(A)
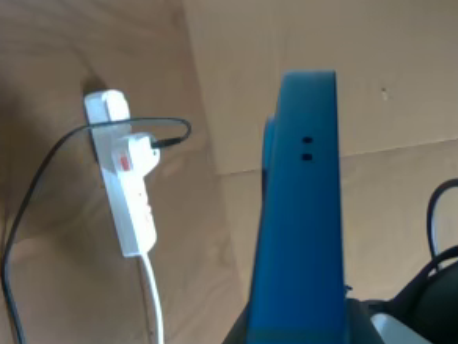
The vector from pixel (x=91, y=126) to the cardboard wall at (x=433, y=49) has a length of six hundred twelve millimetres.
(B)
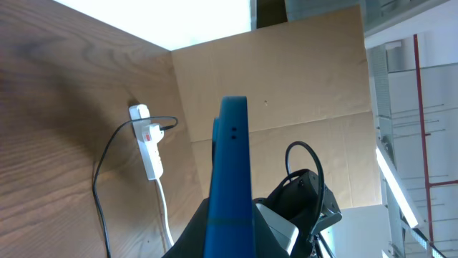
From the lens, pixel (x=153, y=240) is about six hundred seven millimetres away.
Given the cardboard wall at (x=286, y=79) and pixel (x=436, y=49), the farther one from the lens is pixel (x=436, y=49).
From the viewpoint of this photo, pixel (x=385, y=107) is two thousand eight hundred thirty-five millimetres away.
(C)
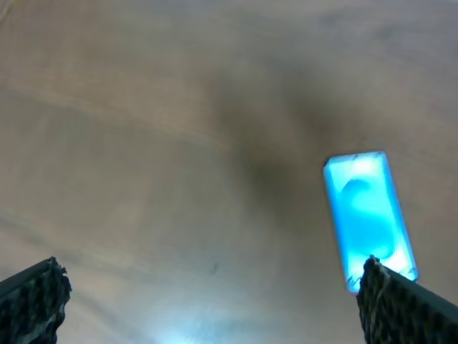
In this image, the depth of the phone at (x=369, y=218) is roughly three hundred seventy-two millimetres.
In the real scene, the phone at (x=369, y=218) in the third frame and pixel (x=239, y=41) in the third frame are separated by three hundred ten millimetres, point to point.
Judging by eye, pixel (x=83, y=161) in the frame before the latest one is four hundred twenty millimetres from the camera.
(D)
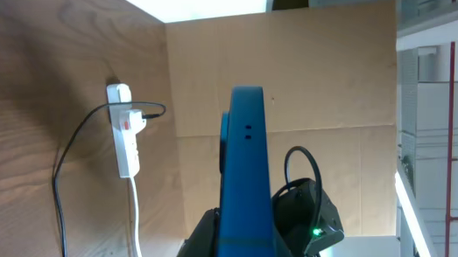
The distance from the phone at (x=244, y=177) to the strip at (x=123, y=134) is five hundred eighty-two millimetres.
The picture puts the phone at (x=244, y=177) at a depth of eighty millimetres.
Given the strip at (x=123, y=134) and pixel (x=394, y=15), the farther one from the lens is pixel (x=394, y=15).
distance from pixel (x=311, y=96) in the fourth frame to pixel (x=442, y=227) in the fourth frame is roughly two thousand nine hundred ninety-three millimetres
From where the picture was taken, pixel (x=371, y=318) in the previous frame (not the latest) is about eighty-nine millimetres away.
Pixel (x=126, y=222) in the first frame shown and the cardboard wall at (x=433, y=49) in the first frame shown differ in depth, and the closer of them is pixel (x=126, y=222) in the first frame shown.
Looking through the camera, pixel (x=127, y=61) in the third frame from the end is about six hundred thirty-eight millimetres away.
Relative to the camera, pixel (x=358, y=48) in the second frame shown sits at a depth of eight hundred sixty-one millimetres.
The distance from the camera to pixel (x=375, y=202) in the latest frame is nine hundred seventy-seven millimetres.
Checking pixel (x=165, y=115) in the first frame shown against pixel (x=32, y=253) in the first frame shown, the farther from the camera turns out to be pixel (x=165, y=115) in the first frame shown.
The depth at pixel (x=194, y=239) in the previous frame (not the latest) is three hundred eighty-two millimetres.
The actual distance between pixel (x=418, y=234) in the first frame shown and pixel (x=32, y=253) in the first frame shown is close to seven hundred eighteen millimetres.
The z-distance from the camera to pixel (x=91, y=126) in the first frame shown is six hundred twenty-six millimetres.
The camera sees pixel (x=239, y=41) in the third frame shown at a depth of four hundred seventy-one millimetres.
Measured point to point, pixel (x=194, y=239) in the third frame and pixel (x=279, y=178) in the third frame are one hundred thirty-three millimetres apart.
